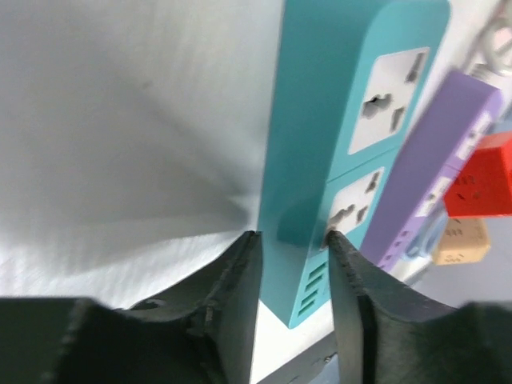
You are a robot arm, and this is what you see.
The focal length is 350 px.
Q1. If someone at the camera is told to take the rightmost of the two, which do they pick, the teal power strip seen at <359, 44> or the plug seen at <491, 191>?
A1. The plug

Q2. Imagine looking back at the camera from the far side of the scene. Would the teal power strip seen at <359, 44> be on your left or right compared to the plug seen at <491, 191>?
A2. Right

Q3. If the arm drove the camera straight at either of the teal power strip seen at <359, 44> or the plug seen at <491, 191> at the same speed, which would leave more time to stop before impact?
A3. The plug

Q4. If the picture were flipped upside down, would the plug seen at <491, 191> be above the teal power strip seen at <359, 44>?
A4. Yes

Q5. If the photo were rotated 90 degrees clockwise, which would be further left: the plug seen at <491, 191> or the teal power strip seen at <359, 44>?
A5. The plug

